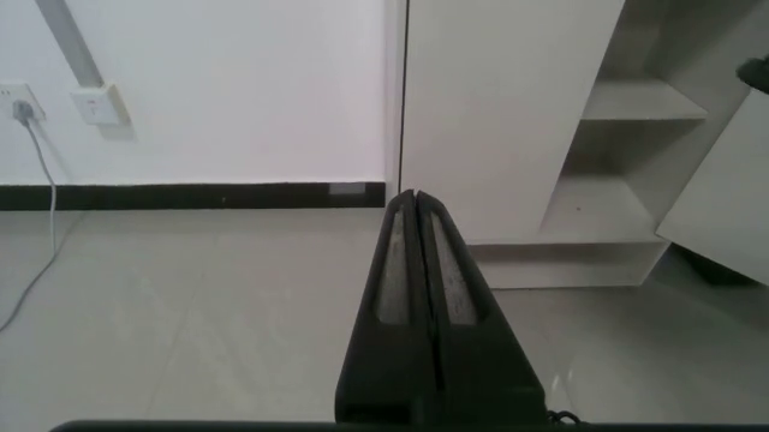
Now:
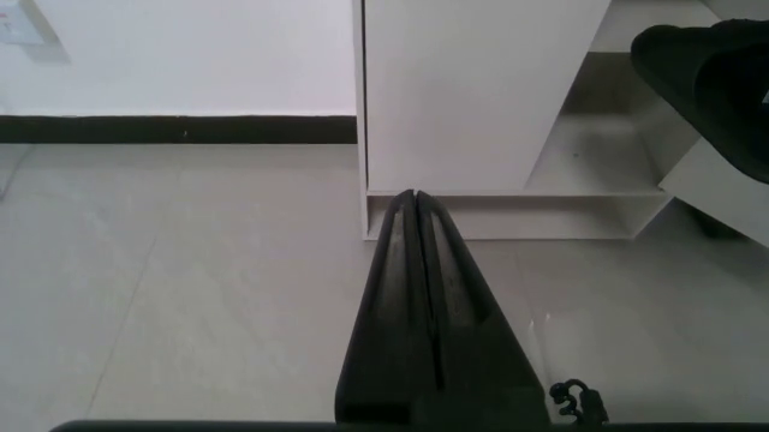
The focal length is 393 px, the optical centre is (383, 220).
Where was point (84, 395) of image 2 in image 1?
out of view
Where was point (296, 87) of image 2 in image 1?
[328, 157]
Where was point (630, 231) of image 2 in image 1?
[636, 278]
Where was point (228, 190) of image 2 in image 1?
[264, 248]
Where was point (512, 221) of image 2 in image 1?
[527, 271]
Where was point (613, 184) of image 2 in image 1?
[615, 232]
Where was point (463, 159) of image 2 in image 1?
[483, 209]
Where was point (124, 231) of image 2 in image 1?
[167, 285]
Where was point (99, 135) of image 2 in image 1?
[147, 201]
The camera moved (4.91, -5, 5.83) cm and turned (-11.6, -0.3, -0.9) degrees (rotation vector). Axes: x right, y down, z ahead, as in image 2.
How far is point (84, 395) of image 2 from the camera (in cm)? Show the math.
In image 1: out of view, so can't triangulate
Estimated depth ≈ 50.8 cm
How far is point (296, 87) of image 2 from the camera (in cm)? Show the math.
In image 1: (328, 157)
Lens distortion: small
Without the rotation = (328, 157) rotated by (11.6, 0.3, 0.9) degrees = (329, 71)
Parallax in x = 329 − 296 = 33 px
Pixels from centre = 329 − 383 = -54 px
Depth = (focal length × move right − pixels from centre × move ahead) ÷ parallax = (393 × 4.91 − (-54) × 5.83) ÷ 33 = (1929.63 − (-314.82)) ÷ 33 = 2244.45 ÷ 33 = 68.0 cm
